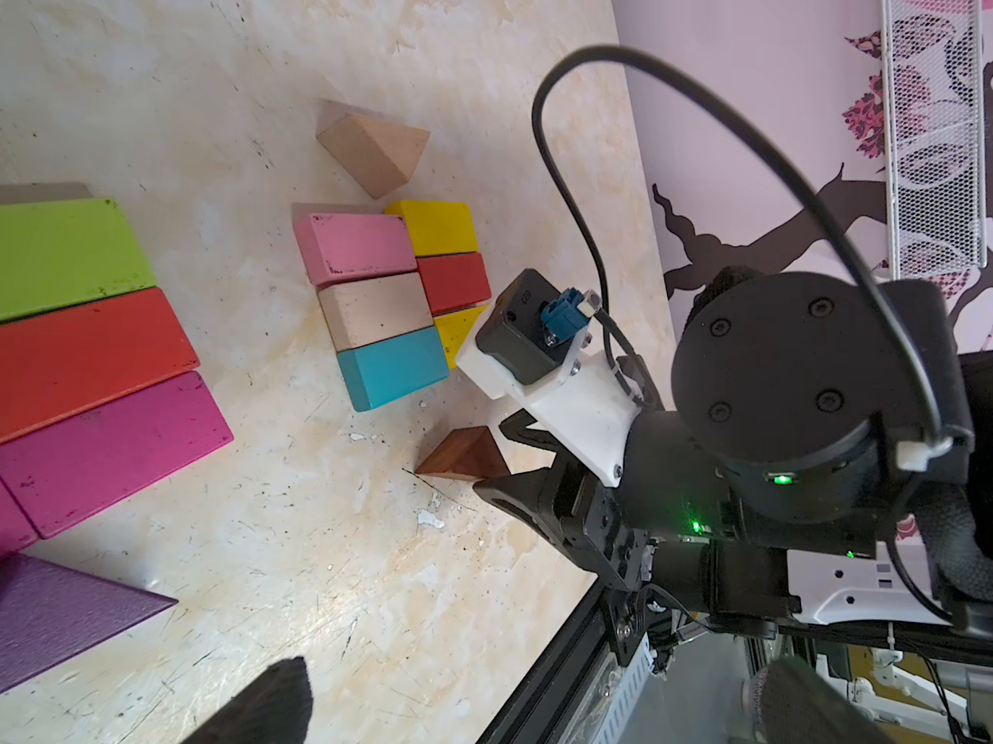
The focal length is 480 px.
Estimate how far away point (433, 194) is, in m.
0.318
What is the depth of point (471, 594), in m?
0.308
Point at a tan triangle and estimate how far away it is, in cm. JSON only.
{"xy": [376, 150], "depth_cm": 24.8}
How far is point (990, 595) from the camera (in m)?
0.156
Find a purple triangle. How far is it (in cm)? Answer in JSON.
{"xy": [21, 636], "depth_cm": 12.8}
